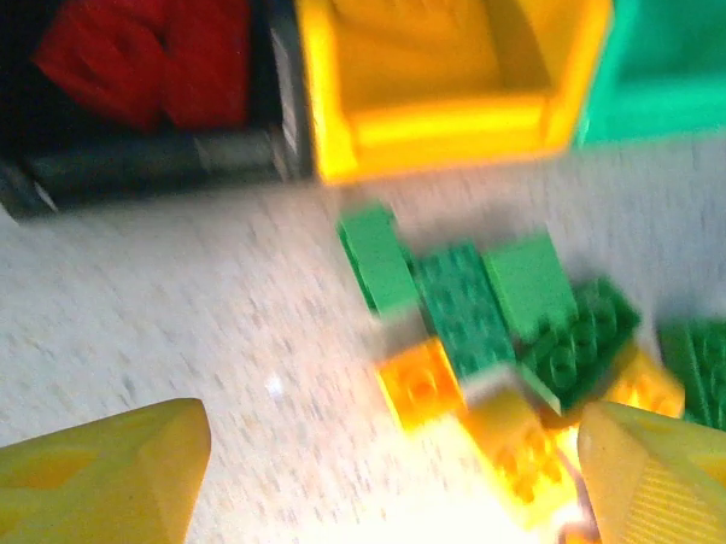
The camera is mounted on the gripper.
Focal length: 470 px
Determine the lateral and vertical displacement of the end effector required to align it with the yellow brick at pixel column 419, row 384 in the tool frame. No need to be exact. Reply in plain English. The in-plane displacement from the gripper axis to the yellow brick at pixel column 419, row 384 amounts to 1 cm to the right and 7 cm down.
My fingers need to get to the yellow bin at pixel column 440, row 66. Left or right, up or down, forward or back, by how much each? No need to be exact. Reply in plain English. Along the gripper's own axes, the yellow bin is offset from the fingertips by 2 cm to the right, 5 cm up and 20 cm forward.
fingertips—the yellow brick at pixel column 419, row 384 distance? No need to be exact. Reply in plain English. The yellow brick at pixel column 419, row 384 is located 12 cm from the end effector's fingertips.
